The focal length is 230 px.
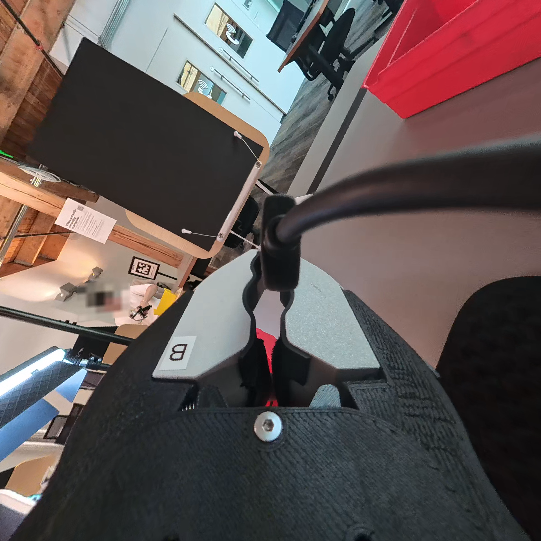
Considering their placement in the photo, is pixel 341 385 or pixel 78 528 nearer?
pixel 78 528

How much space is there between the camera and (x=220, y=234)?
545 millimetres

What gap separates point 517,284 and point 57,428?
407.1 centimetres

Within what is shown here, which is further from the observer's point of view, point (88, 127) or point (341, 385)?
point (88, 127)

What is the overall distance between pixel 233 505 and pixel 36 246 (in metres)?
7.15

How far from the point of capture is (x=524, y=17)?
23.3cm

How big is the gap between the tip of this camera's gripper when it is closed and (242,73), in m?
5.62

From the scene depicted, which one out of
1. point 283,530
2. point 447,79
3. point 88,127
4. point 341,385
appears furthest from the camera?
point 88,127

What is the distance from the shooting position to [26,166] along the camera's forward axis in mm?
3055

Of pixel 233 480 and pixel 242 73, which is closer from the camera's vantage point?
pixel 233 480

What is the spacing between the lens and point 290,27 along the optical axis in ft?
8.02

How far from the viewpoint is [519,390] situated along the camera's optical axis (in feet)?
0.52

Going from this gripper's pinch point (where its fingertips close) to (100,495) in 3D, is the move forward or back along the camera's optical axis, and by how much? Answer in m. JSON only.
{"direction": "back", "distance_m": 0.103}

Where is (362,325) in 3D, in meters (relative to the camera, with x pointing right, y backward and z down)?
(0.032, -0.078, 0.019)

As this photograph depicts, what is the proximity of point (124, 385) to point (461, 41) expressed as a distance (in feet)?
1.50

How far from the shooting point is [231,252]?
3.77 m

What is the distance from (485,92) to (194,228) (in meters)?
0.55

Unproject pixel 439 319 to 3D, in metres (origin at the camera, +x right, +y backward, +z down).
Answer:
(0.174, -0.234, 0.051)

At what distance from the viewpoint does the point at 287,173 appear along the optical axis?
314.2 centimetres

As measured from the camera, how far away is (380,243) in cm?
34.0

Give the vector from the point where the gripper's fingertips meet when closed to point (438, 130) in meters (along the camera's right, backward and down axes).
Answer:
(0.253, -0.197, -0.200)

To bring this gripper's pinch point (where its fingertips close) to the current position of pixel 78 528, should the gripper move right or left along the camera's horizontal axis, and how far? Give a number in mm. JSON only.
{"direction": "left", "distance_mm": 31}

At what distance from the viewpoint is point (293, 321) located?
0.08 metres

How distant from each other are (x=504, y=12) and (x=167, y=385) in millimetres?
439

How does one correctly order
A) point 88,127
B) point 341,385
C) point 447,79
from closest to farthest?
point 341,385 < point 447,79 < point 88,127

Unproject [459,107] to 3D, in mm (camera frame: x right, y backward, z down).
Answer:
(271, -326, -234)

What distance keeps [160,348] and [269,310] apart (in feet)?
1.52
